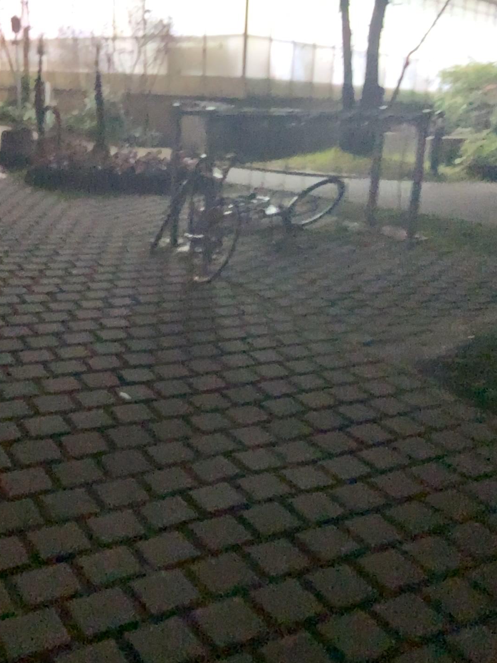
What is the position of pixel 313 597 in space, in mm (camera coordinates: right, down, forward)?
(195, 791, 2201)

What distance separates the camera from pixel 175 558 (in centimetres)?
233

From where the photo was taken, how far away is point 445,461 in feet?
10.1

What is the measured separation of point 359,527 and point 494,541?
0.46 meters

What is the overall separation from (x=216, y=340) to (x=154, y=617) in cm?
241

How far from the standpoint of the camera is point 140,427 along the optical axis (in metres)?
3.22

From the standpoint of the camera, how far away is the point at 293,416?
3.44m

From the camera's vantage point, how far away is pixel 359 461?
3.05 metres

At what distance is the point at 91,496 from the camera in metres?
2.66

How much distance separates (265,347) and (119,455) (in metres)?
1.51

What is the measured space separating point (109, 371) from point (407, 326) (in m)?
1.96

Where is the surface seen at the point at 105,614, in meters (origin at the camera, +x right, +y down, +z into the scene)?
(-0.40, 0.79, 2.05)

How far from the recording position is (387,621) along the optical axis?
2.13 meters

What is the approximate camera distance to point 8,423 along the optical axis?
3097 mm

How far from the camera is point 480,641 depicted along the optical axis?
81.9 inches

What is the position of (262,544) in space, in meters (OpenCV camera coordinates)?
(0.04, 0.71, 2.44)
